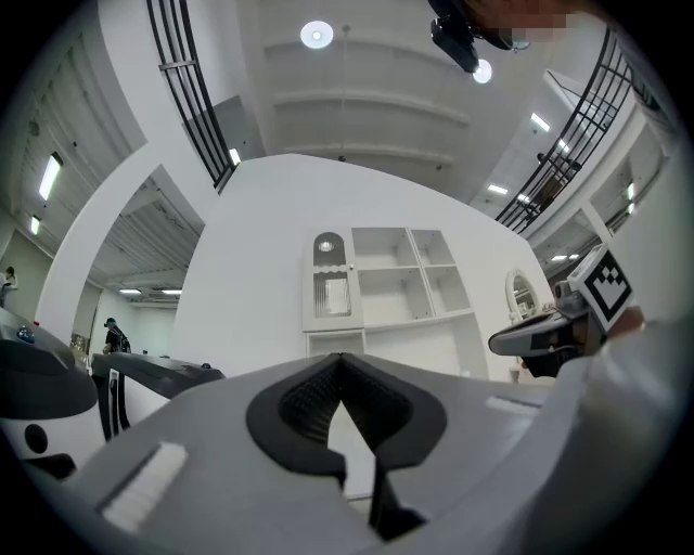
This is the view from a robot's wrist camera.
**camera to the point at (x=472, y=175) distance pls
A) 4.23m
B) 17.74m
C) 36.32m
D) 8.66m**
A

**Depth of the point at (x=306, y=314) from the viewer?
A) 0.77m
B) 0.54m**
A

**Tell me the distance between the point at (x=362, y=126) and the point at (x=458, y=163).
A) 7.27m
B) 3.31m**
B

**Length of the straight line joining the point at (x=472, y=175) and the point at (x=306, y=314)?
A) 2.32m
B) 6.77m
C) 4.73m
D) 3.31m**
B

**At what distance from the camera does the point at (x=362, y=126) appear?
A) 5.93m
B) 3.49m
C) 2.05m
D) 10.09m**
B

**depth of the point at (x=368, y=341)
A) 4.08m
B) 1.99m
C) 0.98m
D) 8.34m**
C

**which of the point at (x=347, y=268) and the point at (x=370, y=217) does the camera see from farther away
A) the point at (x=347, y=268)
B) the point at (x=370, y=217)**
B

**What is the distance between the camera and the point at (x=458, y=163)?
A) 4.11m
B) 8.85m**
A

